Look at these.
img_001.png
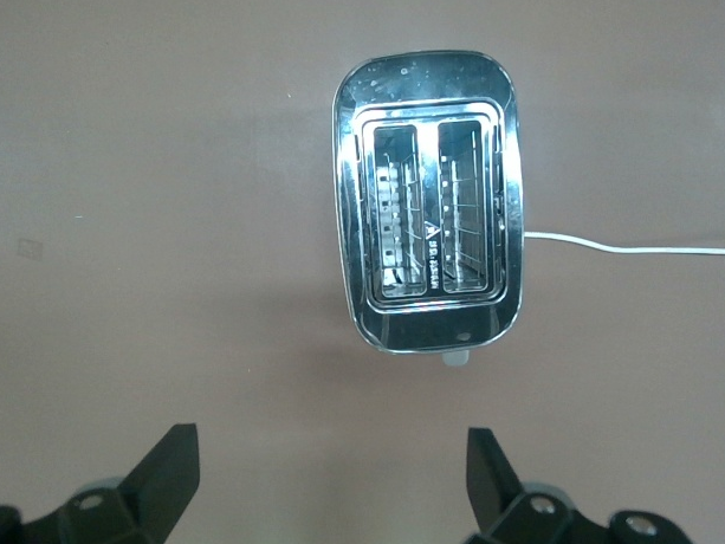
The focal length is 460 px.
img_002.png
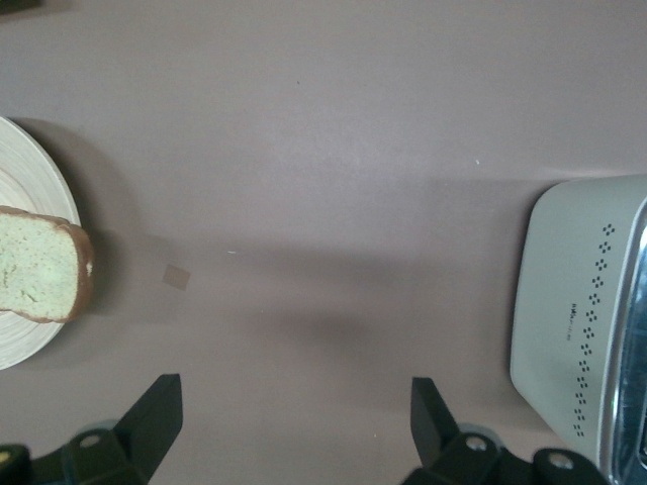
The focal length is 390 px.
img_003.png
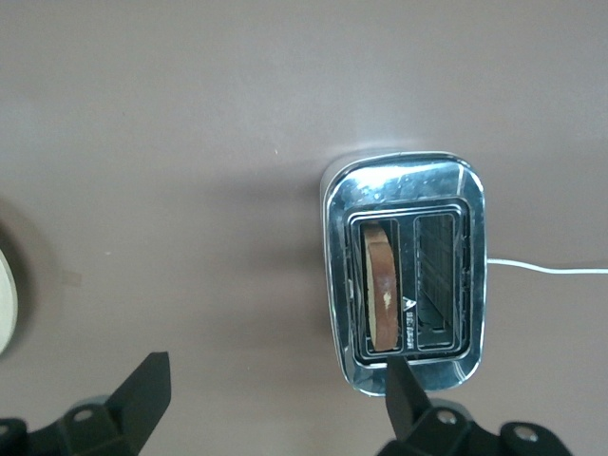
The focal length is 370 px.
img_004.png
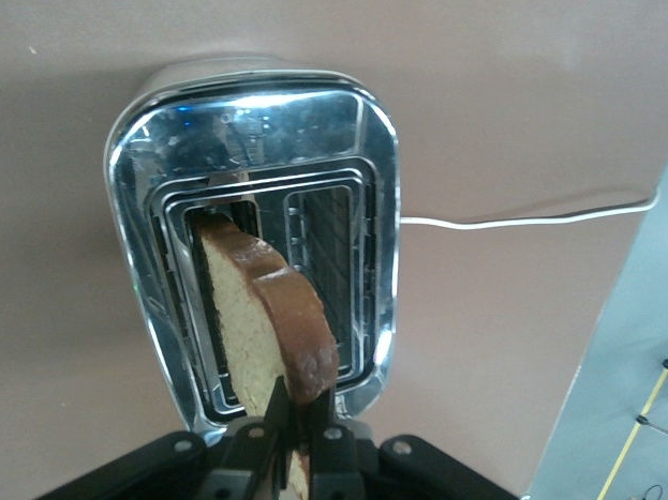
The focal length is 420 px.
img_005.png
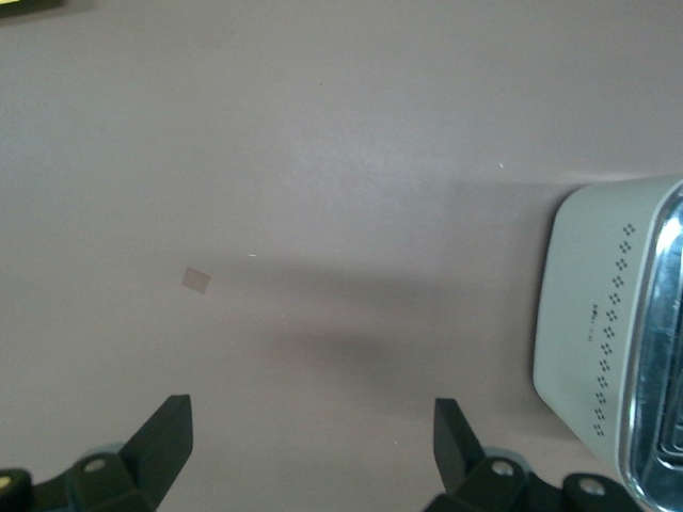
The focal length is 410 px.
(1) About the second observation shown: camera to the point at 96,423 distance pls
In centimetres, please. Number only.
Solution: 48.3
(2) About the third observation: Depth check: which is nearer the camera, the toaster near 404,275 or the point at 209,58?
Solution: toaster near 404,275
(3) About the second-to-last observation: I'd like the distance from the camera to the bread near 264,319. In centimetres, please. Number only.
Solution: 14.5
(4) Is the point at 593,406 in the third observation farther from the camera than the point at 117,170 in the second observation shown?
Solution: Yes.
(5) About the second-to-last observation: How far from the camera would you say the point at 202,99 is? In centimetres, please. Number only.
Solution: 18.7
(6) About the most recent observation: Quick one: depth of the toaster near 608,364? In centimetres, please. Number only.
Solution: 31.3
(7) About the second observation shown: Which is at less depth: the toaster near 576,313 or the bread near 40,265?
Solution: toaster
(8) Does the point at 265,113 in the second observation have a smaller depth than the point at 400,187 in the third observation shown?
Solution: No.
